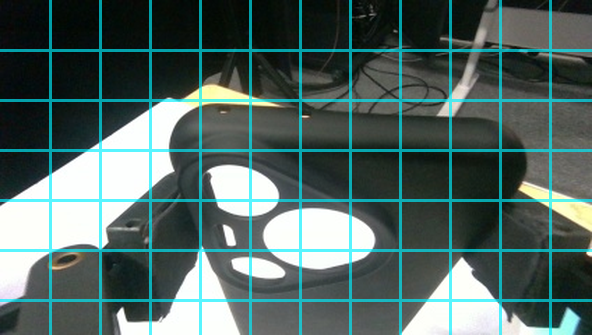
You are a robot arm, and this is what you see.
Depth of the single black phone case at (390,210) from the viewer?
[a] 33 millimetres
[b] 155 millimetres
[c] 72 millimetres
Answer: c
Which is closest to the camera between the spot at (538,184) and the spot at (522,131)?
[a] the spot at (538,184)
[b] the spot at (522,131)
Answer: a
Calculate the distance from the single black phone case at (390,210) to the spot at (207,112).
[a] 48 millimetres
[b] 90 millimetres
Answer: a
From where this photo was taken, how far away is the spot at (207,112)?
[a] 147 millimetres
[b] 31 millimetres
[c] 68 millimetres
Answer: c
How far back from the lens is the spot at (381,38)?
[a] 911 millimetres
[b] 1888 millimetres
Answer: b
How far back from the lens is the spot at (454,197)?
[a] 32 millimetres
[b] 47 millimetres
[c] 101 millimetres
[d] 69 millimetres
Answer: d
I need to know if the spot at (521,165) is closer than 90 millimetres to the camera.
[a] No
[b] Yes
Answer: b
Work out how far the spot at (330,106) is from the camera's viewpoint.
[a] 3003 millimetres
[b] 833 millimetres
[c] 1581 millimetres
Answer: c
